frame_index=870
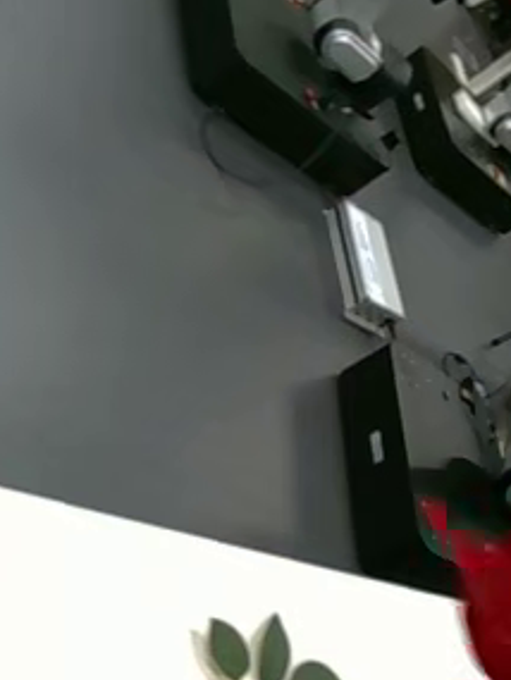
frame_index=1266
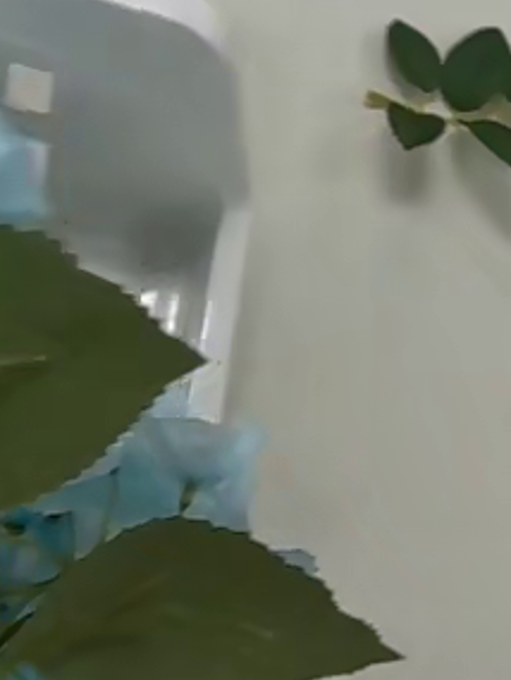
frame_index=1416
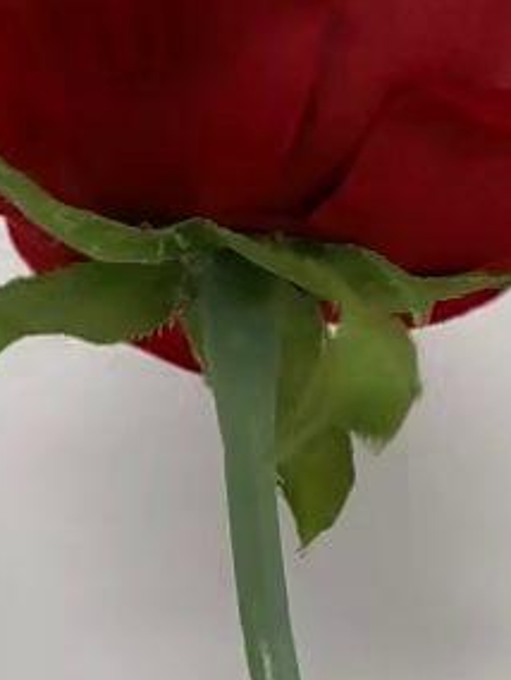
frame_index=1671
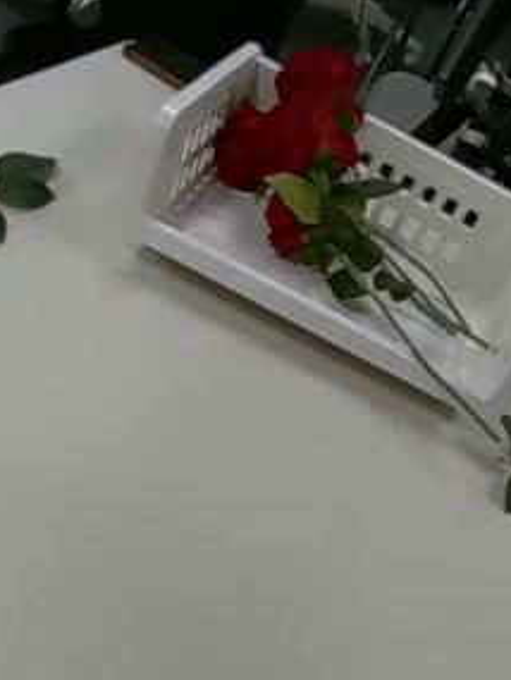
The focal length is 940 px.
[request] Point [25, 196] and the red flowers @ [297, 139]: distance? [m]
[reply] 0.24
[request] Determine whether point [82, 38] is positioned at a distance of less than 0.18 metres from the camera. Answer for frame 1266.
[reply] no
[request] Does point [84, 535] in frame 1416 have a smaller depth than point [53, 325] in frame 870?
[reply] yes
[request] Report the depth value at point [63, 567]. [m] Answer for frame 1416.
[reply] 0.18
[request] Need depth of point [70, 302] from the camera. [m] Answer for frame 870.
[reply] 1.86
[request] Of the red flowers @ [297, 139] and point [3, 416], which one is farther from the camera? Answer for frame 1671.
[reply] red flowers @ [297, 139]
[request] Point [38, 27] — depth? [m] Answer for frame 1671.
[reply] 2.48
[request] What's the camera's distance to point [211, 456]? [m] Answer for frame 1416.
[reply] 0.20
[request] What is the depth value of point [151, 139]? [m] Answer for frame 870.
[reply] 2.34
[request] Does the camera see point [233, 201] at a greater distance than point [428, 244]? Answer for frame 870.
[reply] no
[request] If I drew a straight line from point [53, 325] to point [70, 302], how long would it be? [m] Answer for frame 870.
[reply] 0.08
